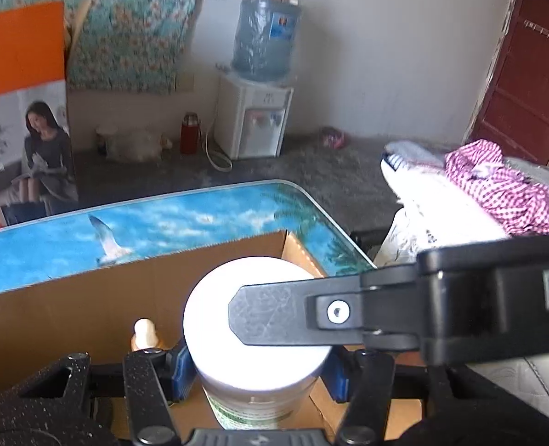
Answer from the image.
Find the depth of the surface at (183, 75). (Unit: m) around 1.46 metres
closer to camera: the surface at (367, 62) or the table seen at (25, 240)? the table seen at (25, 240)
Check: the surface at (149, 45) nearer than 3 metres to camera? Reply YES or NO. YES
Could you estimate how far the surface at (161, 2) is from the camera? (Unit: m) around 1.21 metres
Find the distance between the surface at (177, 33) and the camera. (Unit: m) around 1.33 metres
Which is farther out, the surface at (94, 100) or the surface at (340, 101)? the surface at (340, 101)
